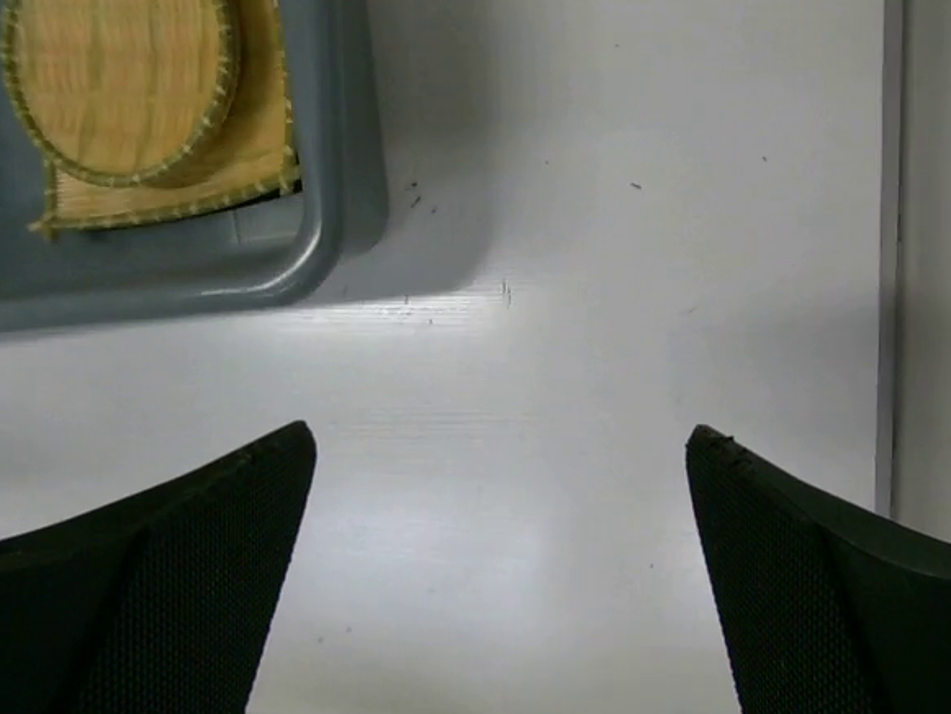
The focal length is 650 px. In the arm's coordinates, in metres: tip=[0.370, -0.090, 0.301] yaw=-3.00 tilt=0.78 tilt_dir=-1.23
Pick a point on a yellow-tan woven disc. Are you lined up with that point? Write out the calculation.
Yellow-tan woven disc: pixel (121, 54)
Spot straight below the gripper: (603, 338)
Offset right in the picture ≈ -0.322 m
Offset up in the picture ≈ 0.190 m
Picture right, in the arm's axes = (cos(yaw), sin(yaw)) = (cos(-3.00), sin(-3.00)) = (-0.990, -0.141)
Picture up, in the arm's axes = (-sin(yaw), cos(yaw)) = (0.141, -0.990)
Move = offset right · picture right + offset up · picture up = -0.322 · (-0.990, -0.141) + 0.190 · (0.141, -0.990) = (0.346, -0.143) m
New position = tip + move = (0.370, -0.090) + (0.346, -0.143) = (0.716, -0.233) m
Length of the move = √(0.346² + (-0.143)²) = 0.374 m
Lined up (within 0.02 m)? 0.374 ≥ 0.02, so no
